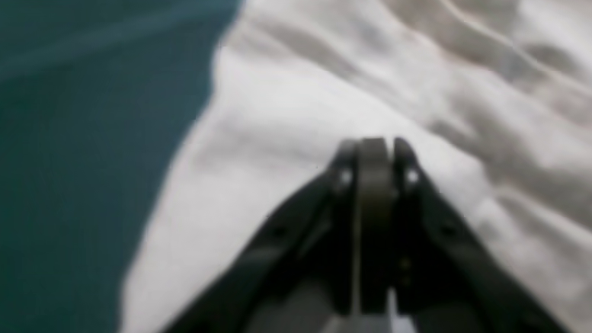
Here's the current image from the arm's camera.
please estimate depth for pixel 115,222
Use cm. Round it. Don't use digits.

eighteen centimetres

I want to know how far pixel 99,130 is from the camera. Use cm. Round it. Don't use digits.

nineteen centimetres

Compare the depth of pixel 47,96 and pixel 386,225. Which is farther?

pixel 47,96

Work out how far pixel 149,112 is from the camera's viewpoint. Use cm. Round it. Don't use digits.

nineteen centimetres

